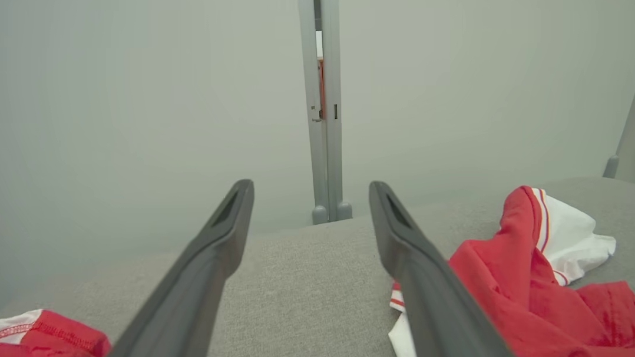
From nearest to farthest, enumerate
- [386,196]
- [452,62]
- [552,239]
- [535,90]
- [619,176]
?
1. [386,196]
2. [552,239]
3. [452,62]
4. [535,90]
5. [619,176]

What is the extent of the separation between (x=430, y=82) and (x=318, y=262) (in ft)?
1.80

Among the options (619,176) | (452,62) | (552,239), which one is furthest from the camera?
(619,176)

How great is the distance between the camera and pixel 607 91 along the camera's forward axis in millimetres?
853

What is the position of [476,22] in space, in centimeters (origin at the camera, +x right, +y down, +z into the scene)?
(37.0, -36.2, 67.2)

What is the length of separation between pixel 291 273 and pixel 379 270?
0.10m

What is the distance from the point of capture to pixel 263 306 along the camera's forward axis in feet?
0.99

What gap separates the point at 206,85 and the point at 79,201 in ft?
1.28

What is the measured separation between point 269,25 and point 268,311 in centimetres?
52.6

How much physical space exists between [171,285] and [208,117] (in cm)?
59.8

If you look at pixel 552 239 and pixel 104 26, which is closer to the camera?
pixel 552 239

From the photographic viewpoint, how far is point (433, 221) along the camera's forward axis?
440mm

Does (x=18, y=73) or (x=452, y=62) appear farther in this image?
(x=452, y=62)

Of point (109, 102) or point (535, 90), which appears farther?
point (535, 90)

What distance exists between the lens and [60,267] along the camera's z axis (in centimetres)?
64.3

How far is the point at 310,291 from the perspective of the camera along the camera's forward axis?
31.7 cm

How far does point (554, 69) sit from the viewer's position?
30.59 inches

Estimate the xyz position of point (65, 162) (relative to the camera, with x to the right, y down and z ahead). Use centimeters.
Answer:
(-53.4, -3.3, 56.3)

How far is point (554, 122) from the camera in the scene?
84.7 centimetres

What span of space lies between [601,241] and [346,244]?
303 mm

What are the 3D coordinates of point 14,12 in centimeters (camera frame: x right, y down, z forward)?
(-54.3, -30.0, 44.8)

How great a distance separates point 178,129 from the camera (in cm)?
59.7

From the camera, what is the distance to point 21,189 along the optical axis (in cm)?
55.7
